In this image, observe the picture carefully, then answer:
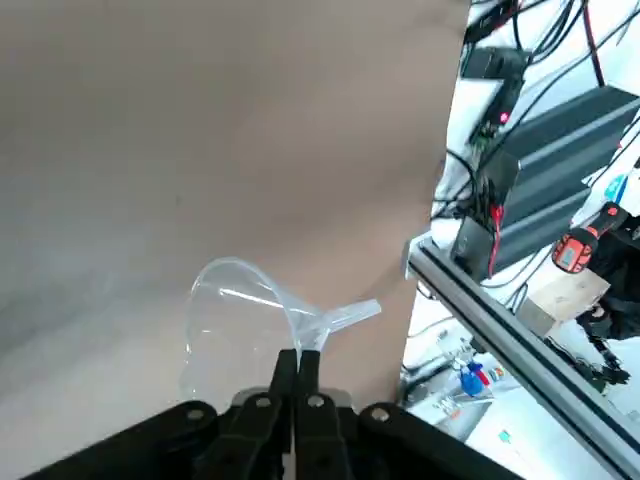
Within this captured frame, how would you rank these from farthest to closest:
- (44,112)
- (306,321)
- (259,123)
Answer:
(259,123) → (44,112) → (306,321)

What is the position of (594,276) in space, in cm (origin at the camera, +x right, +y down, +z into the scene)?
(79.3, 9.0, 111.8)

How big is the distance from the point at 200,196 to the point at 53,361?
204 mm

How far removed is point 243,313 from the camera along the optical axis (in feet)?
0.742

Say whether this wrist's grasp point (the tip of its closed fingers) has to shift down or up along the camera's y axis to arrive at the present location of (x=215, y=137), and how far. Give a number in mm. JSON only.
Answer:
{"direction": "up", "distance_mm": 133}

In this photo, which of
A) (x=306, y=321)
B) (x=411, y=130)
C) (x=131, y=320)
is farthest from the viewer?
(x=411, y=130)

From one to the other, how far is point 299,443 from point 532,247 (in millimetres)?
638

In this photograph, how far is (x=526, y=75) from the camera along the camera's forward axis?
45.3 centimetres

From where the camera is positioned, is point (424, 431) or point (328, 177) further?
point (328, 177)

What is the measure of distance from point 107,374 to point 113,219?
190 millimetres

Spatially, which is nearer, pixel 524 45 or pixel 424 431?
pixel 424 431

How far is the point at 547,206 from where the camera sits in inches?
22.68

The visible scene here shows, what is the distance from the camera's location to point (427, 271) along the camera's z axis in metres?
0.531

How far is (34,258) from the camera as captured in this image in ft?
0.919

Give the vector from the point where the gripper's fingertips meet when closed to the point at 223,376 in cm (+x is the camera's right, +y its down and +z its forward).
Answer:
(-5.2, 3.0, 8.1)

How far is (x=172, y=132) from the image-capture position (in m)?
0.277

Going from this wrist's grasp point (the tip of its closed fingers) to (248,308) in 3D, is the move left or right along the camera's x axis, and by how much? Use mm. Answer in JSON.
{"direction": "left", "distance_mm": 34}

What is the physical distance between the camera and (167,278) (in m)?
0.356

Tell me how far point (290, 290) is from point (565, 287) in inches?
37.84

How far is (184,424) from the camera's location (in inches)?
3.89

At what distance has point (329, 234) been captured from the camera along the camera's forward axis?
1.443 ft

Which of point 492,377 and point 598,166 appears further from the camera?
point 492,377

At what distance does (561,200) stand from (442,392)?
0.691 metres

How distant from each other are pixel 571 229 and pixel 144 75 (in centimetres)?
95.8

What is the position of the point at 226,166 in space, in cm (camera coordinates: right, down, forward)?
(-7.8, -6.5, 31.7)

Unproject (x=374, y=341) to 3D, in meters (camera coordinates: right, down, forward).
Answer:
(0.093, 0.170, 0.687)

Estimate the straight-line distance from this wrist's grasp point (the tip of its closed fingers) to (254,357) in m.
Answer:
0.086
